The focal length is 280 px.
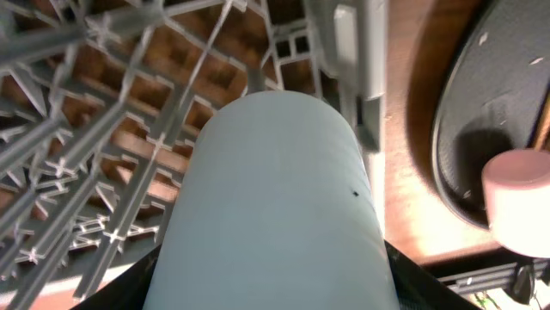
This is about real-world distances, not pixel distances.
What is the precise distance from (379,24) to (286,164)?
0.257 feet

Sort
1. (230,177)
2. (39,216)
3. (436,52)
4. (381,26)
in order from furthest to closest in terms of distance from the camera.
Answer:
(39,216) > (436,52) > (381,26) > (230,177)

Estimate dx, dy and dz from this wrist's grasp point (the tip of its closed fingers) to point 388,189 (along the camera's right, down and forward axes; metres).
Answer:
(0.122, 0.002, 0.205)

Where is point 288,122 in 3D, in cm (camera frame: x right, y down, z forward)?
(0.4, -1.0, 8.5)

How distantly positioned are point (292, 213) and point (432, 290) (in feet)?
0.14

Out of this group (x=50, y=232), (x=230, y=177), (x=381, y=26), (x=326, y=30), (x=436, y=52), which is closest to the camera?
(x=230, y=177)

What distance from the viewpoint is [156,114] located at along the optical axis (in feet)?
0.75

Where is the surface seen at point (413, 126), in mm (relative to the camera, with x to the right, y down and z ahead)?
(129, -28, 261)

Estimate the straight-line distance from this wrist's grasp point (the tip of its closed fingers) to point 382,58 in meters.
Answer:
0.09

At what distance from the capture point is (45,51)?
143 millimetres

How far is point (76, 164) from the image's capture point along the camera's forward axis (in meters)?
0.15

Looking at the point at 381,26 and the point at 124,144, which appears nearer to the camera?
the point at 381,26

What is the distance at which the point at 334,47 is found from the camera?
0.15m

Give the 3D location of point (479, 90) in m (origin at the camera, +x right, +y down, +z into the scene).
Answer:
(0.180, -0.057, 0.244)

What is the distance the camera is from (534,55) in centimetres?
23.1

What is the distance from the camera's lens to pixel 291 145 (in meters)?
0.08

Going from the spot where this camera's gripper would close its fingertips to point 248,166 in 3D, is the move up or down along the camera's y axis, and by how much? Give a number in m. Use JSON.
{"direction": "up", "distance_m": 0.031}

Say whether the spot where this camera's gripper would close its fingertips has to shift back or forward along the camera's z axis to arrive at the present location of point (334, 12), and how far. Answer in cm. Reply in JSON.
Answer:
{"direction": "forward", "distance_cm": 4.5}

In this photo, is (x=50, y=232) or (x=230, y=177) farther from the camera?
(x=50, y=232)

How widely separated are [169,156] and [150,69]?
0.08 m

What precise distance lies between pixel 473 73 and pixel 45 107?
1.116 feet

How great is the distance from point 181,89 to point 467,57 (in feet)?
0.74

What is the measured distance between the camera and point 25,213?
231 millimetres

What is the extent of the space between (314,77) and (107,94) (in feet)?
0.52

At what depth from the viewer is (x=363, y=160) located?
15.2cm

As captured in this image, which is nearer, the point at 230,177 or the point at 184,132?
the point at 230,177

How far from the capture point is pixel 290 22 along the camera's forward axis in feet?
0.63
